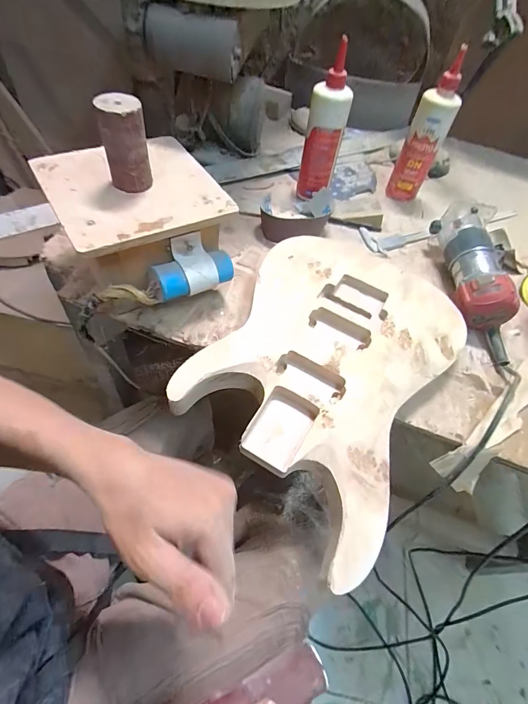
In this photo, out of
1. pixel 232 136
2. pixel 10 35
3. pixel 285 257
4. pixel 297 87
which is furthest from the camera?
pixel 10 35

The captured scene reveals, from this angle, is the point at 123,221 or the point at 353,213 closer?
the point at 123,221

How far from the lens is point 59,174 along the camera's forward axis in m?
0.428

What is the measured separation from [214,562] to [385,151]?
94.1cm

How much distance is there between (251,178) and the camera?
2.352 ft

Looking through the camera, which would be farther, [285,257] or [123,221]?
[285,257]

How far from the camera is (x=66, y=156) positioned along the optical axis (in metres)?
0.449

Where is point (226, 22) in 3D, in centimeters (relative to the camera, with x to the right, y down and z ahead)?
(-4.9, -42.3, 44.6)

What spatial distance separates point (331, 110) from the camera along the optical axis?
57.1 centimetres

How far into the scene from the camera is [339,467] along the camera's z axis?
34.8cm

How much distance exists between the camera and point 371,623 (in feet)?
2.852

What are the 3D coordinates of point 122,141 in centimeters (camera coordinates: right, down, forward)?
(-15.1, -22.6, 37.3)

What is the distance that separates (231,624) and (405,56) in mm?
1288

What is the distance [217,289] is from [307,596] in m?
0.413

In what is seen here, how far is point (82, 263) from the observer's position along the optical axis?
0.540 meters

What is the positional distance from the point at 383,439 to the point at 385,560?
0.734 m

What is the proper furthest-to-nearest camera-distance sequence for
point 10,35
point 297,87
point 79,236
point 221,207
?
point 10,35 → point 297,87 → point 221,207 → point 79,236

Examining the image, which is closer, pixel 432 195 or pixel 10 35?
pixel 432 195

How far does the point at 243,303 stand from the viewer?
51.6 centimetres

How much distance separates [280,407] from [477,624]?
982mm

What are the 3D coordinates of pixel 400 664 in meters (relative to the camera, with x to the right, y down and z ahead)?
(0.330, 0.756, 0.840)

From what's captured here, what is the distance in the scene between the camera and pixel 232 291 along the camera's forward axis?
21.25 inches

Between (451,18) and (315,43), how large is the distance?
0.323 meters
